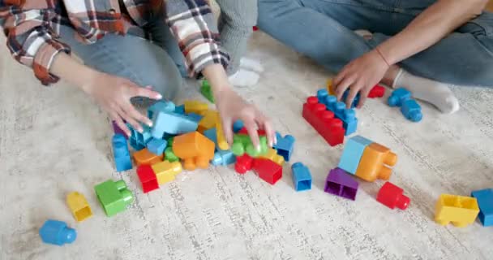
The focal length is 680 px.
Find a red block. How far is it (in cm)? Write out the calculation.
Pixel: (323, 121)
Endpoints: (306, 99), (341, 143)
Apparent span = √((341 - 306)² + (143 - 99)²) = 56 px
Actual span ≈ 10.5 cm
Depth = focal length × actual span / apparent span = 680 × 10.5 / 56 = 127.5 cm
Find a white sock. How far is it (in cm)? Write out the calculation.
Pixel: (428, 91)
Endpoints: (396, 75), (459, 106)
Apparent span = √((459 - 396)² + (106 - 75)²) = 70 px
Actual span ≈ 13.9 cm
Depth = focal length × actual span / apparent span = 680 × 13.9 / 70 = 135.0 cm
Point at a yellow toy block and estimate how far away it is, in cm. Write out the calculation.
Pixel: (456, 210)
Endpoints: (435, 211), (478, 210)
Apparent span = √((478 - 435)² + (211 - 210)²) = 43 px
Actual span ≈ 7.0 cm
Depth = focal length × actual span / apparent span = 680 × 7.0 / 43 = 110.7 cm
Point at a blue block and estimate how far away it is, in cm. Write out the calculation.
Pixel: (172, 124)
Endpoints: (152, 126), (198, 123)
Apparent span = √((198 - 152)² + (126 - 123)²) = 46 px
Actual span ≈ 8.2 cm
Depth = focal length × actual span / apparent span = 680 × 8.2 / 46 = 121.2 cm
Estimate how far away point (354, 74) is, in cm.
135.9
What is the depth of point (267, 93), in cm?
141.5
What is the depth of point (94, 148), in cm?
128.3
